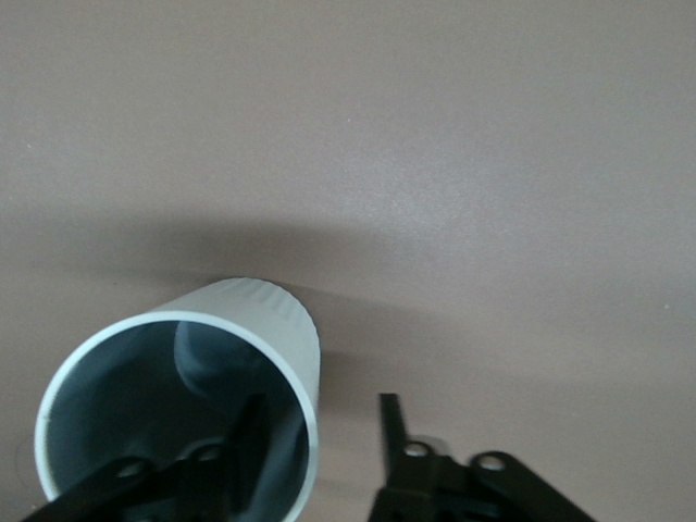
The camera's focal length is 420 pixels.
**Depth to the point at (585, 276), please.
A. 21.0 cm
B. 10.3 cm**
A.

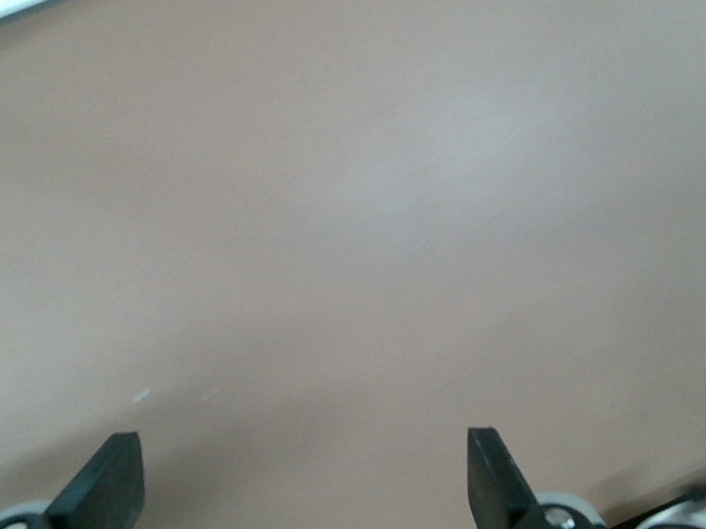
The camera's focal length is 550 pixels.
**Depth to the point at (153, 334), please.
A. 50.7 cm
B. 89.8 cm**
A.

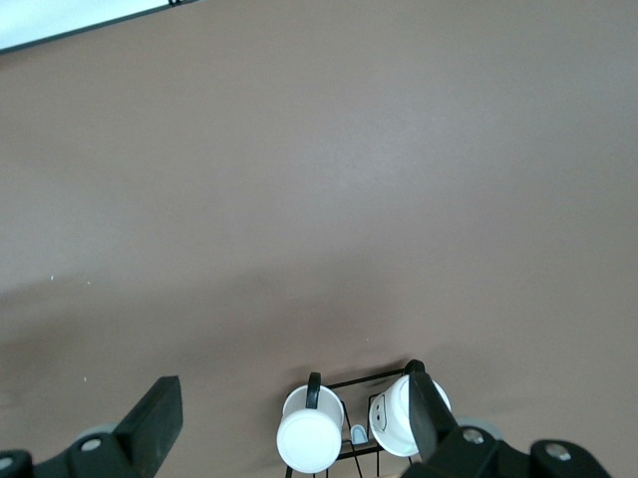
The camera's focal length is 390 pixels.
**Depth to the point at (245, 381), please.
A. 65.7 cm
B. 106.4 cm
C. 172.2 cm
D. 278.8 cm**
A.

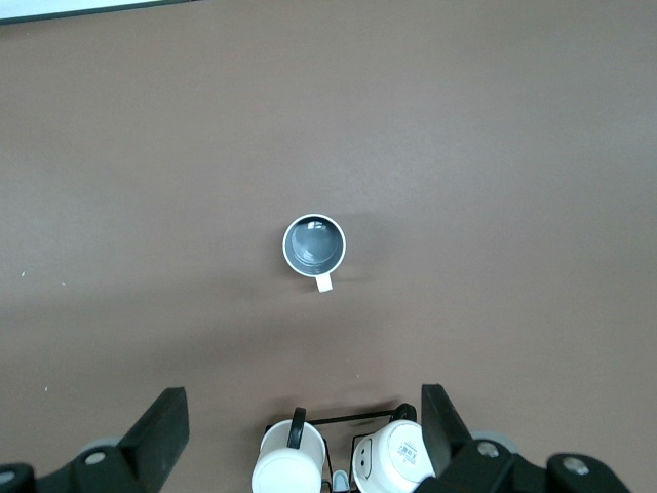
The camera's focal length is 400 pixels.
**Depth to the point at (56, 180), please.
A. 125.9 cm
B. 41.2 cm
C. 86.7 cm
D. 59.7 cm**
D.

